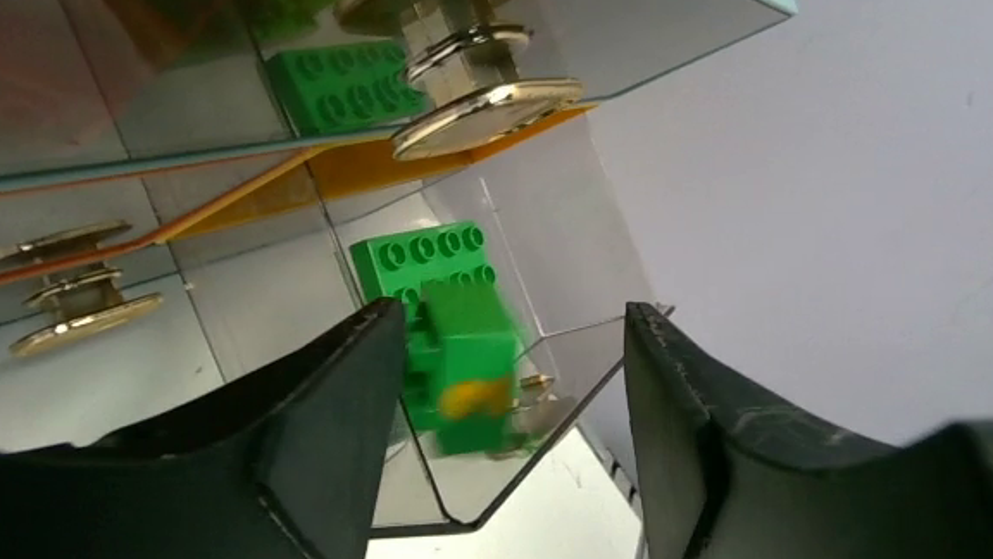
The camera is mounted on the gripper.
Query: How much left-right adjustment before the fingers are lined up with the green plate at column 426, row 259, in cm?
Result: 3.4 centimeters to the left
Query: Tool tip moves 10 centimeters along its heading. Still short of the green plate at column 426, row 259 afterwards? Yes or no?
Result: no
